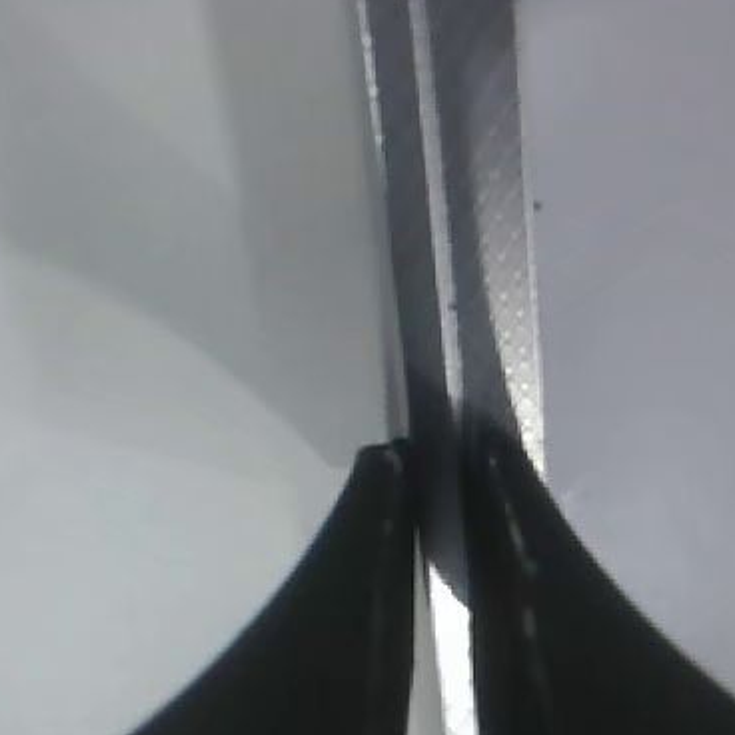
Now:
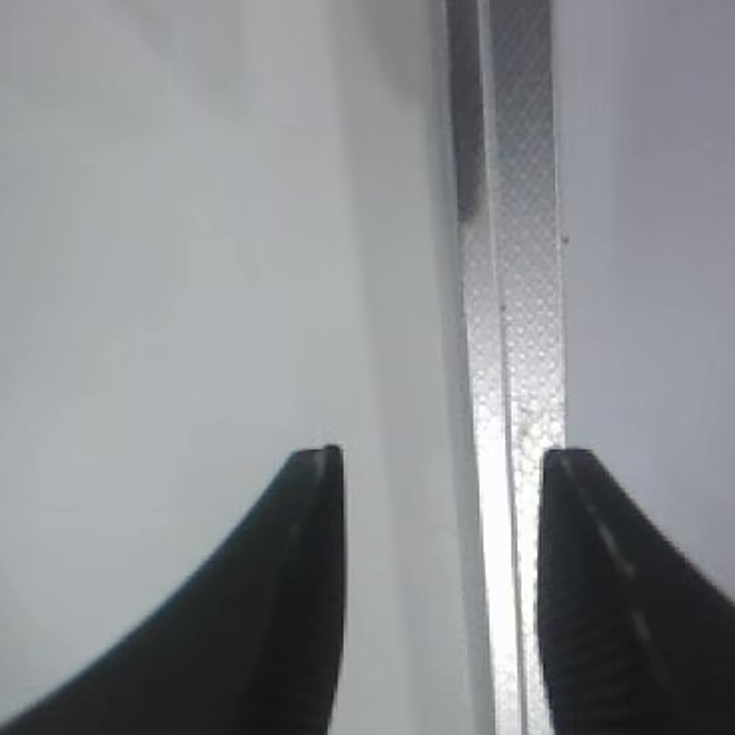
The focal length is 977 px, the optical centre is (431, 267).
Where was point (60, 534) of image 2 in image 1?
out of view
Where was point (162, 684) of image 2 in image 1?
on the gripper
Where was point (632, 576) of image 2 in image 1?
on the gripper
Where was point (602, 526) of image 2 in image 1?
on the gripper
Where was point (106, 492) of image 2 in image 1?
out of view
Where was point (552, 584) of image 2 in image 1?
on the gripper
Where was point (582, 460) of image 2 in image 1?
on the gripper
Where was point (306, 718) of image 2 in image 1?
on the gripper
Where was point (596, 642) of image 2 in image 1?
on the gripper
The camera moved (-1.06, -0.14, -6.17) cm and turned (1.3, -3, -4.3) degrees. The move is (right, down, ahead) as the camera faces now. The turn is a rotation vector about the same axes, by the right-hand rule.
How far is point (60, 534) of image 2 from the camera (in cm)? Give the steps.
Same point in image 1: out of view, so can't triangulate
Estimated depth ≈ 21.4 cm
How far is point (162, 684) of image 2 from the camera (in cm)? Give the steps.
Same point in image 1: it moves with the camera, so can't triangulate
Estimated depth ≈ 7.1 cm
